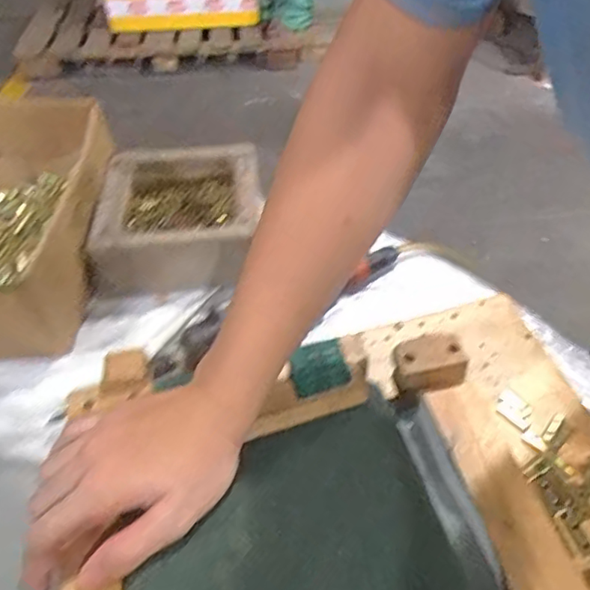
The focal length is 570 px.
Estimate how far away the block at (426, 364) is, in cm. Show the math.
Opposite edges: (392, 361), (468, 361)
True size ≈ 6.5 cm
Size in the image = 468 − 392 = 76 px
Depth = focal length × true size / size in the image = 570 × 6.5 / 76 = 48.8 cm
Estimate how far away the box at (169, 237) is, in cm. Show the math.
Opposite edges: (92, 220), (258, 220)
True size ≈ 18.5 cm
Size in the image = 258 − 92 = 166 px
Depth = focal length × true size / size in the image = 570 × 18.5 / 166 = 63.5 cm
